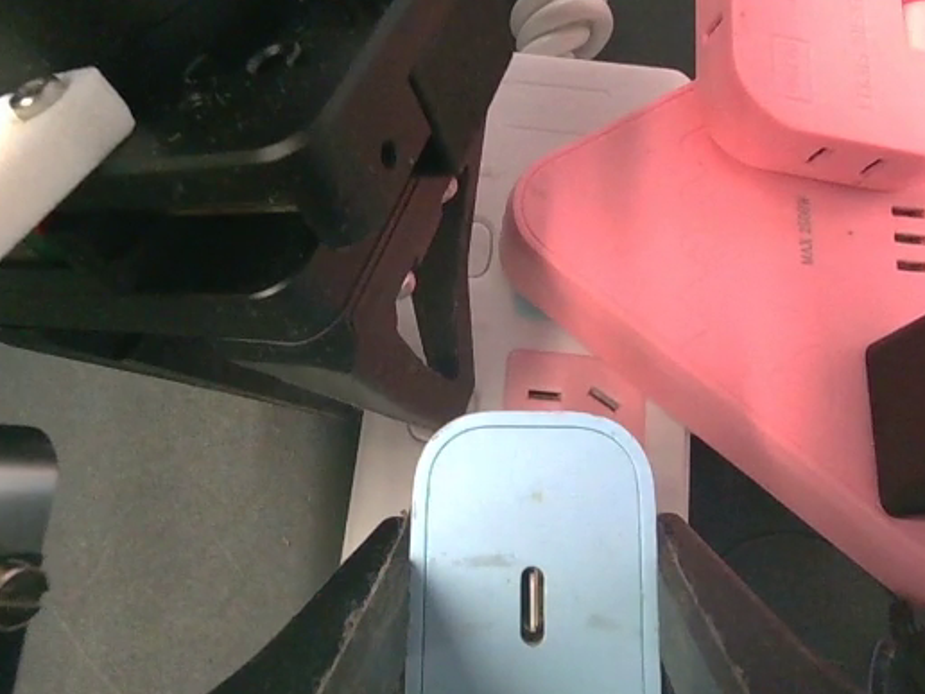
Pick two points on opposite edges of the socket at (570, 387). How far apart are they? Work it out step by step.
Actual size ≈ 3.4 cm
Edges: (506, 372), (644, 405)
Apparent size = √((644 - 506)² + (405 - 372)²) = 142 px
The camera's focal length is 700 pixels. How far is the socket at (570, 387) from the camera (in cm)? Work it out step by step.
Depth = focal length × actual size / apparent size = 700 × 3.4 / 142 = 16.8 cm
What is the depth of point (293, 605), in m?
0.18
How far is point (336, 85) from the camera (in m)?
0.07
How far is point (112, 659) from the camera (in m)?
0.17
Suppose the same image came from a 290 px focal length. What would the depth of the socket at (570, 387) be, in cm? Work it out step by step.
Depth = focal length × actual size / apparent size = 290 × 3.4 / 142 = 6.9 cm
